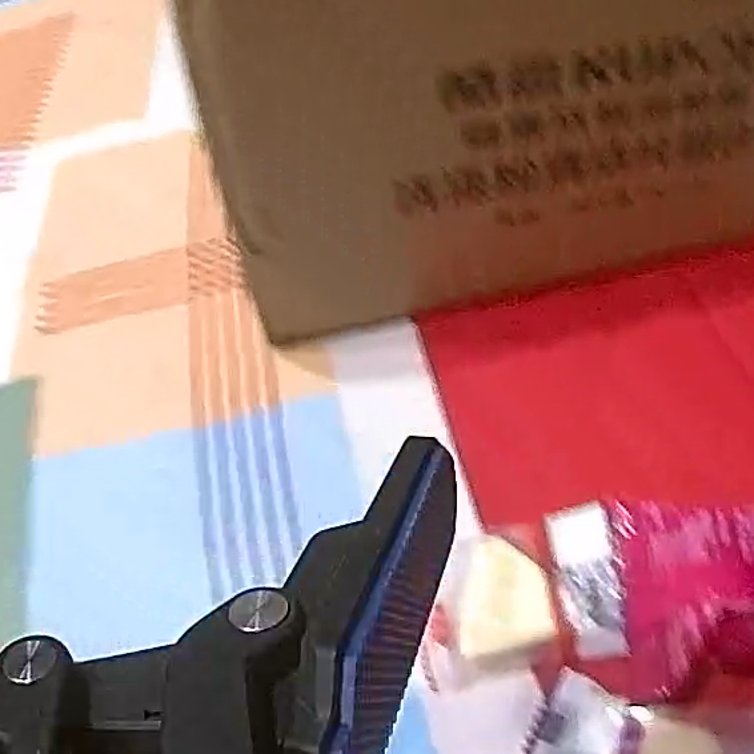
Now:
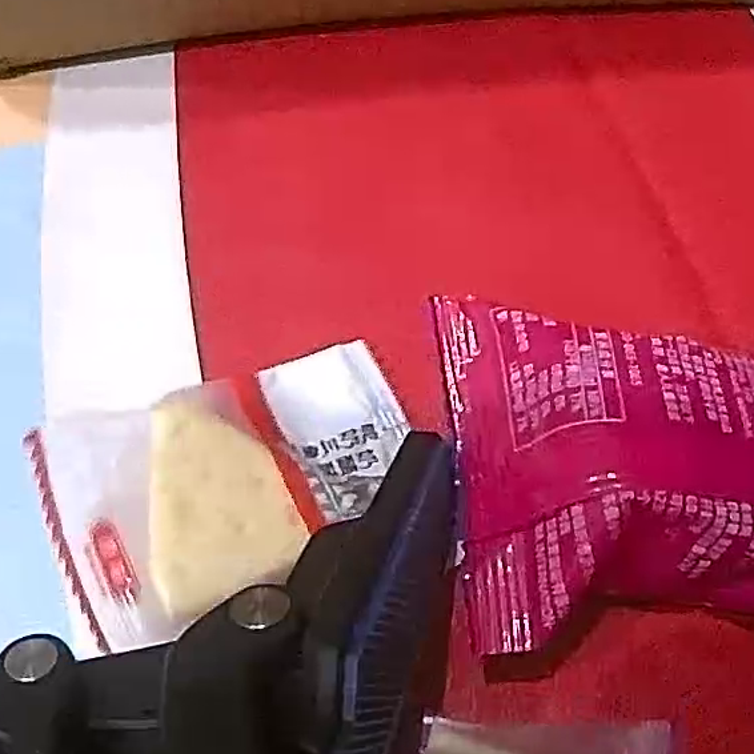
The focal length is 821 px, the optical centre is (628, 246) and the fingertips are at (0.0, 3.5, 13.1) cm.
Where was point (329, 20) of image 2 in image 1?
[519, 287]
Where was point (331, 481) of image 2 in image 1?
[579, 593]
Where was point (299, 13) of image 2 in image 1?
[499, 286]
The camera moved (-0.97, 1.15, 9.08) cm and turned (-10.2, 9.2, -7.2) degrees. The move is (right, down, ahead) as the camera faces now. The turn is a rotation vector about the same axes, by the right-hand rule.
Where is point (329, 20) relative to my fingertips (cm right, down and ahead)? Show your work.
In image 1: (519, 287)
Lens distortion: too large to triangulate
Estimated depth ≈ 18.1 cm
Right of the camera ≈ -7.1 cm
Down from the camera ≈ -5.4 cm
From the fingertips = (right, down, depth) - fingertips = (-7.1, -5.4, 18.1) - (0.0, 3.5, 13.1) = (-7.1, -8.9, 5.0) cm
Between the fingers? no
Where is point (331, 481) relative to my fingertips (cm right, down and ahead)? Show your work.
In image 1: (579, 593)
Lens distortion: too large to triangulate
Estimated depth ≈ 11.6 cm
Right of the camera ≈ -4.5 cm
Down from the camera ≈ 3.6 cm
From the fingertips = (right, down, depth) - fingertips = (-4.5, 3.6, 11.6) - (0.0, 3.5, 13.1) = (-4.5, 0.1, -1.5) cm
Between the fingers? maybe
